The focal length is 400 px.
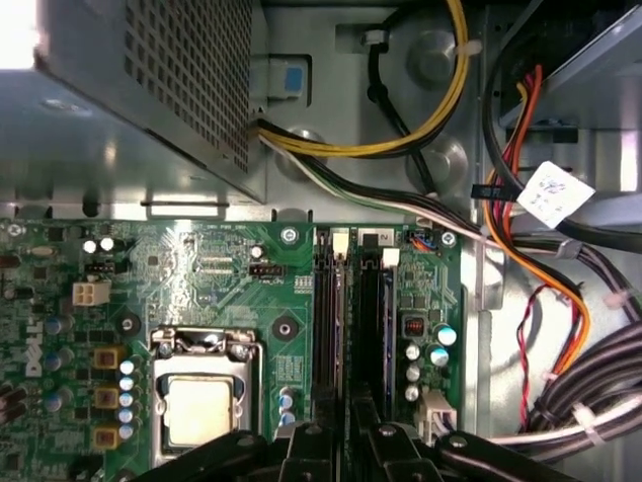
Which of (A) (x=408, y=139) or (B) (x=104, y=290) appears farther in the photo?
(B) (x=104, y=290)

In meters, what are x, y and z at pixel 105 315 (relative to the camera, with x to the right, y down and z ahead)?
(-0.102, 0.035, 0.188)

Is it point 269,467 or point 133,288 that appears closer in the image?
point 269,467

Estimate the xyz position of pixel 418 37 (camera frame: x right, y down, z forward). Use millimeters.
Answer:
(48, -99, 196)

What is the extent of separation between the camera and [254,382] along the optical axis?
0.18 metres

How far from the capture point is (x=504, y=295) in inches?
7.61

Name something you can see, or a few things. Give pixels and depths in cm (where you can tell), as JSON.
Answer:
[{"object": "CPU socket", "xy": [204, 408], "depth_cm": 18.0}, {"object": "cables", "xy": [563, 404]}]

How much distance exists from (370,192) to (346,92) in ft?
0.17

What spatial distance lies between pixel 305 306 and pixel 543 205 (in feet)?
0.36

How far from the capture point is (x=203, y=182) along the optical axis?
13.0 centimetres

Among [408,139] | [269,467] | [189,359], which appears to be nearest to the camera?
[269,467]

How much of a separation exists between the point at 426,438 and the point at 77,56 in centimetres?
16.8

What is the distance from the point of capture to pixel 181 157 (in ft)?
0.31

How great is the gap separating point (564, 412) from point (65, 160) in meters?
0.16

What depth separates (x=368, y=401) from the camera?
5.31 inches

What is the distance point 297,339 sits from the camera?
18.4cm

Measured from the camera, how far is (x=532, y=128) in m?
0.19

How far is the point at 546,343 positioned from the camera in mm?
197
